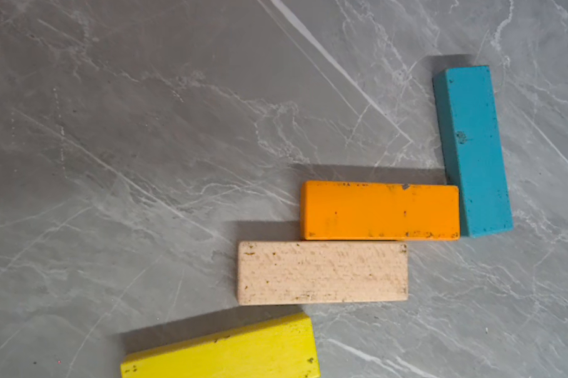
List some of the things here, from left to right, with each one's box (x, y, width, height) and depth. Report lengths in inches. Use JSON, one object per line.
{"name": "beige wooden block", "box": [238, 241, 170, 64], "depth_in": 8.1}
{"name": "orange wooden block", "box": [301, 181, 159, 59], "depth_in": 8.4}
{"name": "blue wooden block", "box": [433, 66, 80, 171], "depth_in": 9.3}

